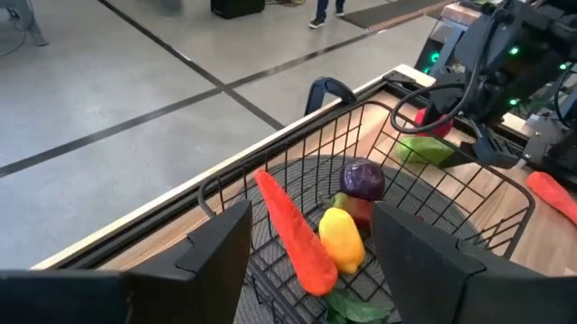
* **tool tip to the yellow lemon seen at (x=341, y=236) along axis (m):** 0.185
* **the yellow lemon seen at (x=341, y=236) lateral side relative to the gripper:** right
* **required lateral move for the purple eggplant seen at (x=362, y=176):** right
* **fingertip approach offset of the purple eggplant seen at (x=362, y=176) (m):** 0.268
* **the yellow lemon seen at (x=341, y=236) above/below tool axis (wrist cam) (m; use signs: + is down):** 0.132
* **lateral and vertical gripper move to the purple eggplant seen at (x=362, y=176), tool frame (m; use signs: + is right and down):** 0.086, 0.094
